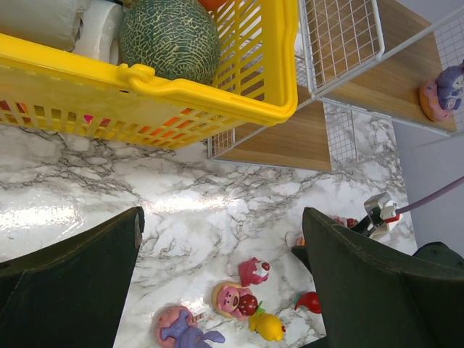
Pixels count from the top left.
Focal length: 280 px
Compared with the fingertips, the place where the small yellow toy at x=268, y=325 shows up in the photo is lower.
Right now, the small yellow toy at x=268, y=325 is 357 mm from the gripper tips.
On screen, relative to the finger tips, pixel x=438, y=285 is lower.
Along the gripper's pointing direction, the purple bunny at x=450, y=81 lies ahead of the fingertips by 240 mm.
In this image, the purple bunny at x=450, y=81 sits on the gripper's right.
